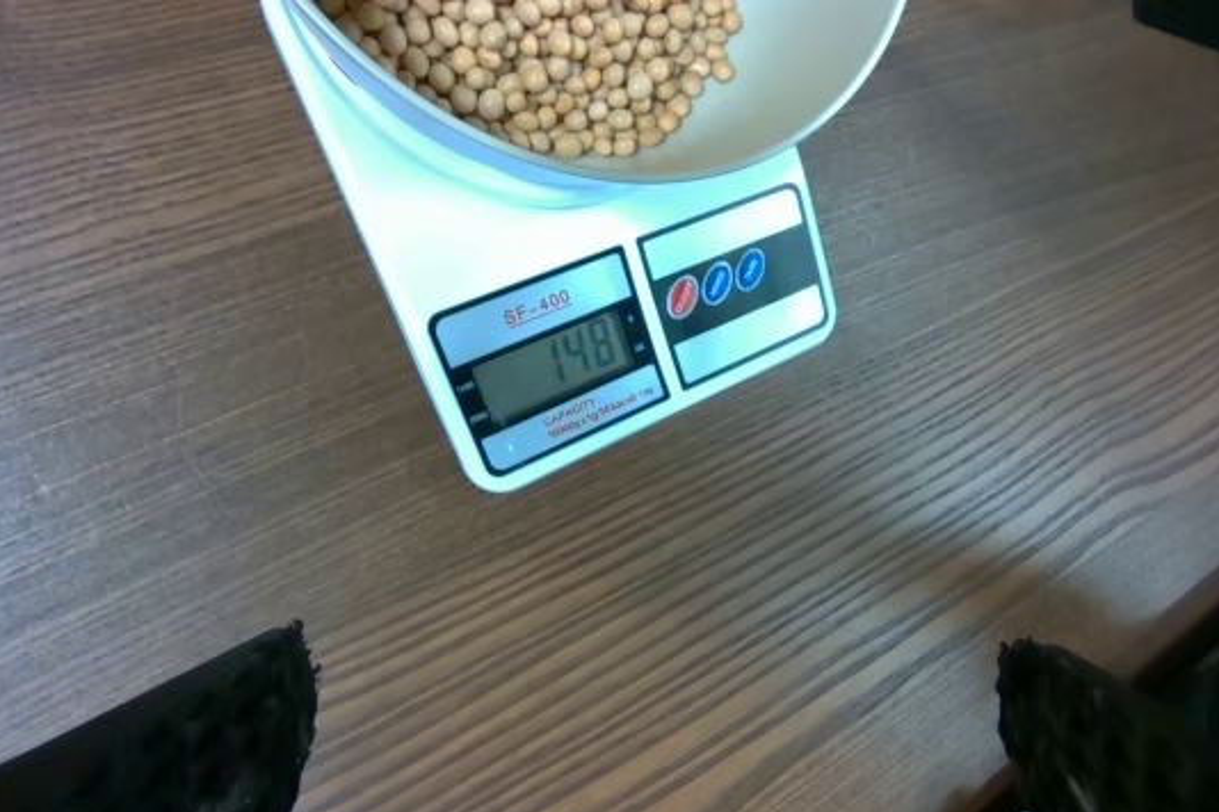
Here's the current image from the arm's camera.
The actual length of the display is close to 0.05 m.
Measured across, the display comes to 0.02 m.
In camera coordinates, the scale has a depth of 0.24 m.
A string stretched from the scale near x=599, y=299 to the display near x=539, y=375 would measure 0.03 m.
